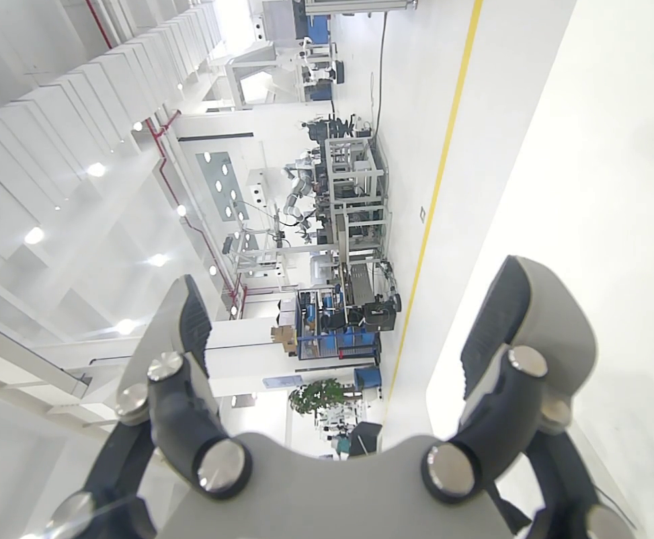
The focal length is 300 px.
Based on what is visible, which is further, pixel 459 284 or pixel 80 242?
pixel 80 242

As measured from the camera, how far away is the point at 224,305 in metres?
10.60

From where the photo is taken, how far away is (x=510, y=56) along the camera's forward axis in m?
1.34

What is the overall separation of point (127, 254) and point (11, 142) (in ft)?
11.08

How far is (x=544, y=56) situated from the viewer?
45.03 inches

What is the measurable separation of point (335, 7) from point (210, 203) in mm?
8778

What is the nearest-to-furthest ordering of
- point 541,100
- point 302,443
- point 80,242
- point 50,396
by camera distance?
1. point 541,100
2. point 50,396
3. point 80,242
4. point 302,443

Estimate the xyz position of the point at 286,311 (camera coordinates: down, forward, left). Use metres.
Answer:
(0.863, 6.422, 0.826)

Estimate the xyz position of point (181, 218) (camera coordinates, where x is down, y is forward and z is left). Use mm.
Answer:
(-1726, 10122, 4840)

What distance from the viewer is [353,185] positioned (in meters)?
4.37

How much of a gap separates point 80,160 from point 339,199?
679.2cm

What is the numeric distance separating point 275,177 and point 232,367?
6040 mm

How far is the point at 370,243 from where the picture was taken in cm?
477.3

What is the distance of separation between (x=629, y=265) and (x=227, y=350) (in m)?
6.79

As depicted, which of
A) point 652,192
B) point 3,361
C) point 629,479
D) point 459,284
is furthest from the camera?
point 3,361

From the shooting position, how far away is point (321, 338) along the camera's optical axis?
5.79 m

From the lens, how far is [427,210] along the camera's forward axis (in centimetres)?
267.7

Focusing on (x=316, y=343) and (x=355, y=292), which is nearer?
(x=355, y=292)

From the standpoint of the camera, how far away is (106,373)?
6.09 metres

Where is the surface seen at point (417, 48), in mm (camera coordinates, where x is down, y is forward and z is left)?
(-1955, 2508, -799)

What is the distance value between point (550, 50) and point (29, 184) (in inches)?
334.08

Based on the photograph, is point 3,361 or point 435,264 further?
point 3,361

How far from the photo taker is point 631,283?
8.87 inches
